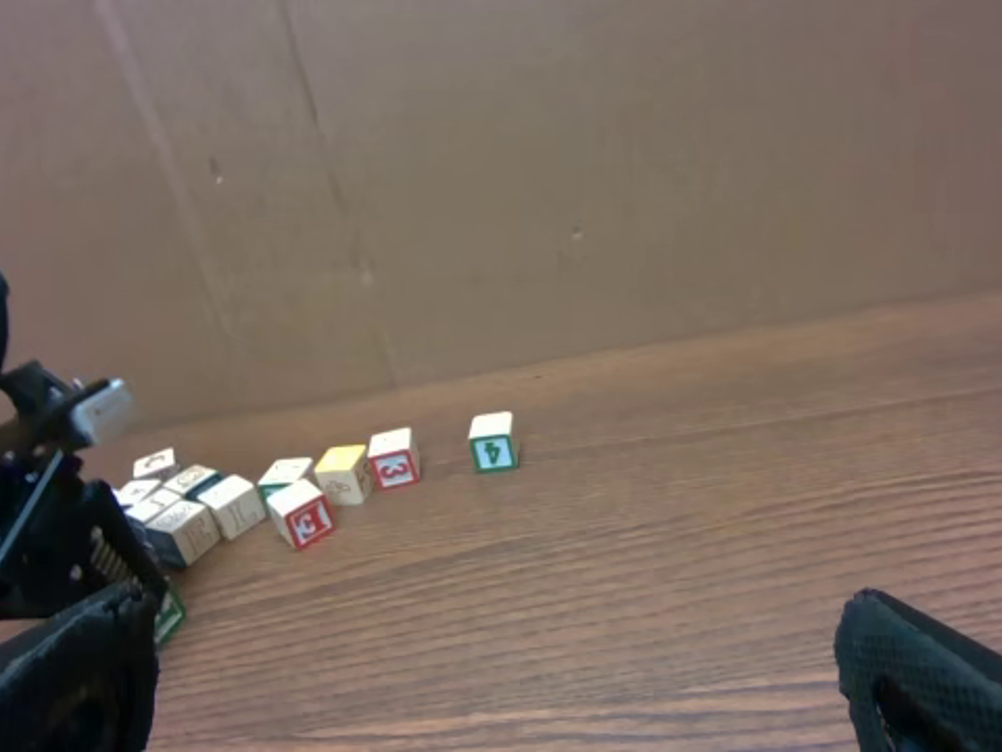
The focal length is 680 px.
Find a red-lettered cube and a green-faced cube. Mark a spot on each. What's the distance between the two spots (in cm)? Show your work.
Red-lettered cube: pixel (391, 450), depth ≈ 48.0 cm
Green-faced cube: pixel (493, 450), depth ≈ 47.8 cm
Offset across the image ≈ 7.2 cm
Depth offset = 48.0 - 47.8 = 0.2 cm
Distance = sqrt(offset across the image^2 + depth offset^2) = sqrt(7.2^2 + 0.2^2) = 7.2 cm
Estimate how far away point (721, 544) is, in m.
0.37
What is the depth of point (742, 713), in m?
0.28
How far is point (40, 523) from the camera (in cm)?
31.7
